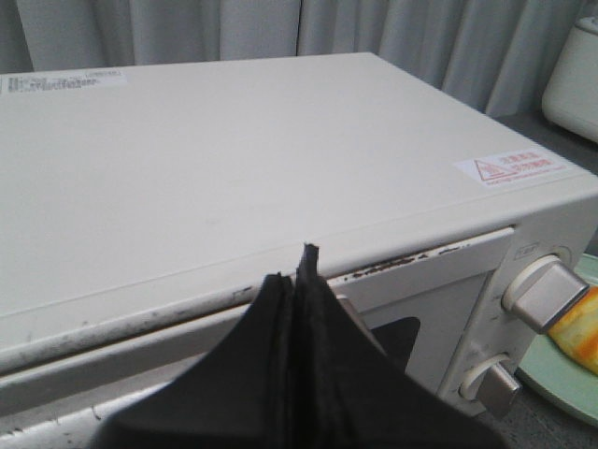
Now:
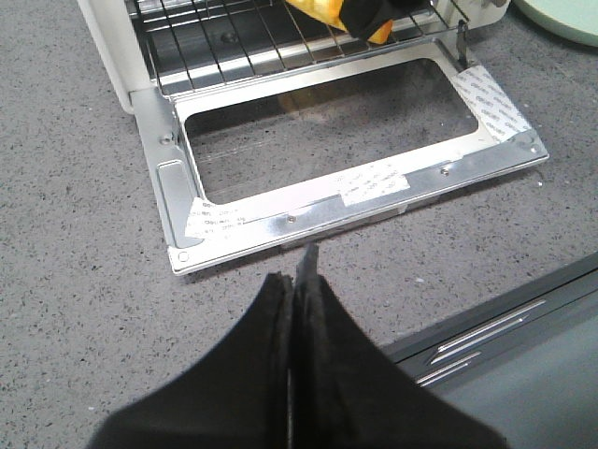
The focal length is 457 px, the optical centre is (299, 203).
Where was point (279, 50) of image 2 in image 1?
out of view
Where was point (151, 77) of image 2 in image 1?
out of view
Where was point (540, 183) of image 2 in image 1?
out of view
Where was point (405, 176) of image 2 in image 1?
out of view
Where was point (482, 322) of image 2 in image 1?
out of view
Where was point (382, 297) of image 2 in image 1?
out of view
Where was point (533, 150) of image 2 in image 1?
out of view
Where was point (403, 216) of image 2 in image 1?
out of view
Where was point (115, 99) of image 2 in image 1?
out of view
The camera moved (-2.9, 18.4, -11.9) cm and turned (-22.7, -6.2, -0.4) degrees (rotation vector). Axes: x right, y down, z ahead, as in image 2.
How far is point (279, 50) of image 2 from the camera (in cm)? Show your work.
Match in image 1: out of view, so can't triangulate
Depth ≈ 39.0 cm
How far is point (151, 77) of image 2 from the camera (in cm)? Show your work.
Match in image 1: out of view, so can't triangulate
Depth ≈ 36.9 cm
